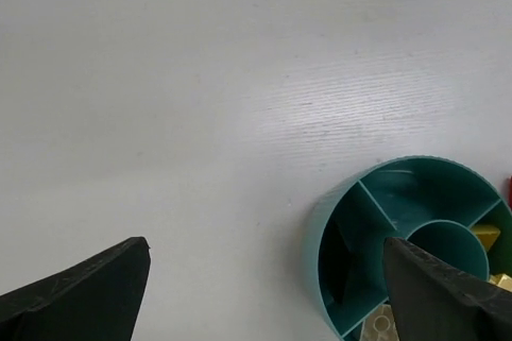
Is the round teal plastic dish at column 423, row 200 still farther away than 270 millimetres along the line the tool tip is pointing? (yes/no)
no
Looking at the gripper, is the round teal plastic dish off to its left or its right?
right
